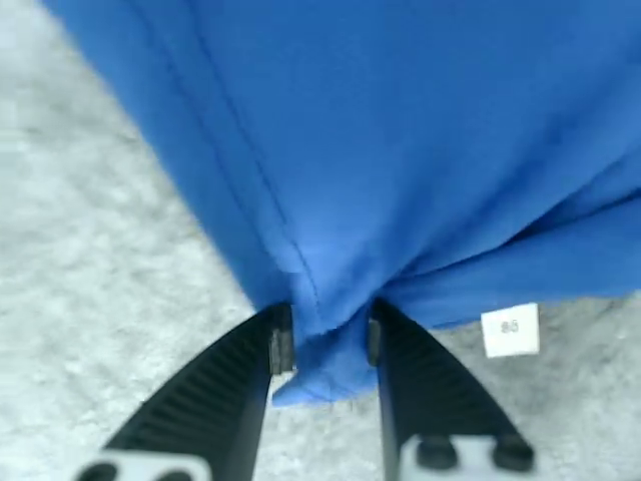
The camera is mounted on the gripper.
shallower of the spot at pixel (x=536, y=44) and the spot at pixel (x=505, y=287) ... The spot at pixel (x=536, y=44)
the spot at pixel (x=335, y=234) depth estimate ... 113 millimetres
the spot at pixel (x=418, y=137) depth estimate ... 102 millimetres
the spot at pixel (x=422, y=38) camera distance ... 88 millimetres
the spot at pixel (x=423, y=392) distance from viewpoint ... 93 millimetres
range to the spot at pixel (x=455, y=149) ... 106 millimetres
